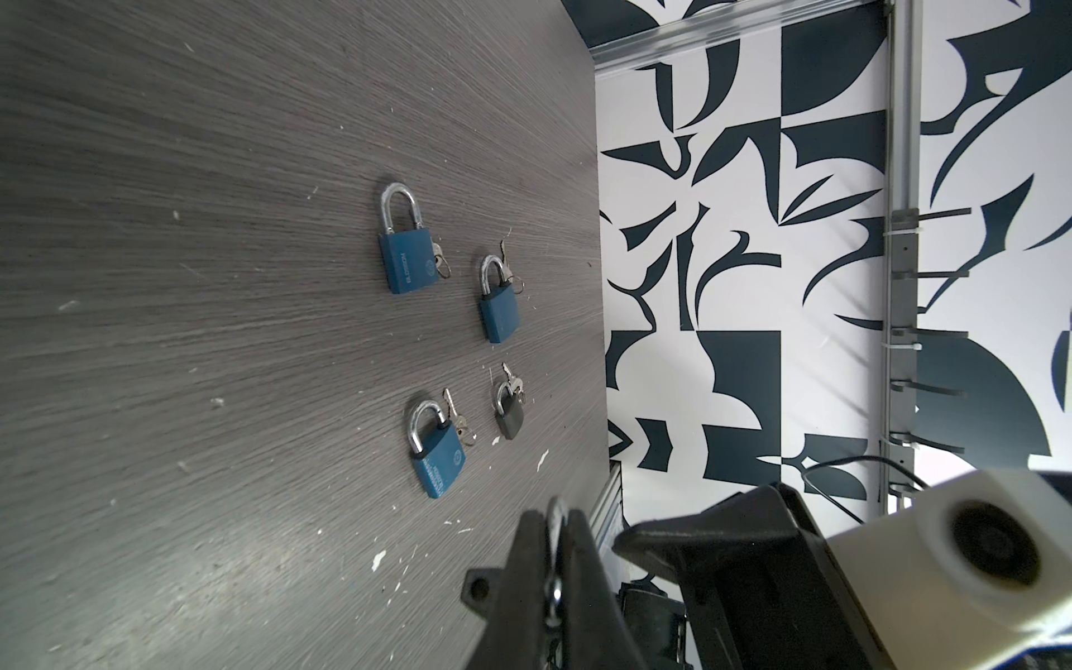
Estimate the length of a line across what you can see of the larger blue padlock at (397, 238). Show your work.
True size ~ 3.3 cm
Edge pixels: (380, 242), (428, 231)
Size in the image = sqrt((428 - 380)**2 + (242 - 231)**2) = 49 px
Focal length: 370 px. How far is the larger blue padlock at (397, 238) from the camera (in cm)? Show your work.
Distance from the camera = focal length * true size / size in the image = 370 * 3.3 / 49 = 24.9 cm
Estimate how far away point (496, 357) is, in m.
0.356
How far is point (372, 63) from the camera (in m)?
0.229
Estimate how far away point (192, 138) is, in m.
0.150
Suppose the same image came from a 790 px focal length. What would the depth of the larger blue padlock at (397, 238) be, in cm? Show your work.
Distance from the camera = focal length * true size / size in the image = 790 * 3.3 / 49 = 53.2 cm
